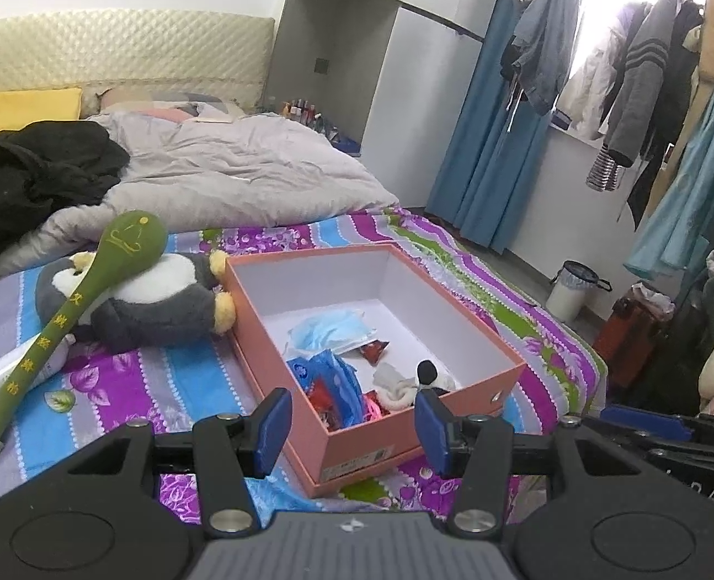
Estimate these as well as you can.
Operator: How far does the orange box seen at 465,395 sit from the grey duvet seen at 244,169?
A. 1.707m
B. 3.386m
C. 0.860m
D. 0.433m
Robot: C.
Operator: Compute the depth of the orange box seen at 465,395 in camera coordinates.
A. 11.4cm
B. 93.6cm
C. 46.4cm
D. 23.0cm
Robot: C.
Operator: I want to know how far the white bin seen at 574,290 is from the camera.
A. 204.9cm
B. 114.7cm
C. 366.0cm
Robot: A.
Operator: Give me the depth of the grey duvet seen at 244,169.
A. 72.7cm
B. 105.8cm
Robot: B.
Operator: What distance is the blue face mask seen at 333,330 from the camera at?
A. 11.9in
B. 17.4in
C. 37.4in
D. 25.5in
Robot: D.
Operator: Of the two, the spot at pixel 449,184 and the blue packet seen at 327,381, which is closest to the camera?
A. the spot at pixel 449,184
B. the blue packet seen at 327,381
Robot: B.
